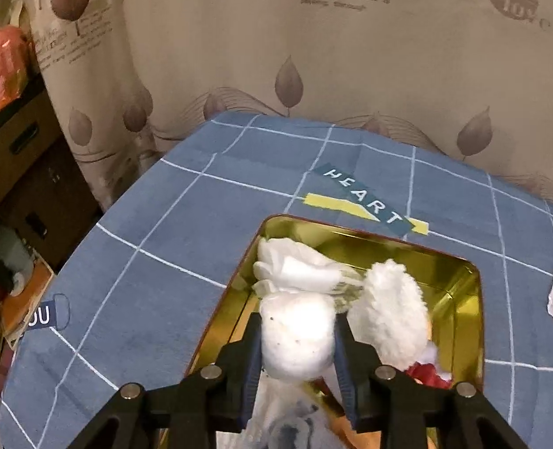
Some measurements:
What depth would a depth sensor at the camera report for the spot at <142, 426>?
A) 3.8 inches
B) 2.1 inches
B)
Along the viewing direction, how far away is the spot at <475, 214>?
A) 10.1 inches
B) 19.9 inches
A)
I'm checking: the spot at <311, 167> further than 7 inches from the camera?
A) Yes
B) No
A)
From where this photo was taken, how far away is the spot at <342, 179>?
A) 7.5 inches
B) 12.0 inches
B)
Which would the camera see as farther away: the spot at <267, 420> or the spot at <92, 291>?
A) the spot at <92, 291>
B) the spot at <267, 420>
A)
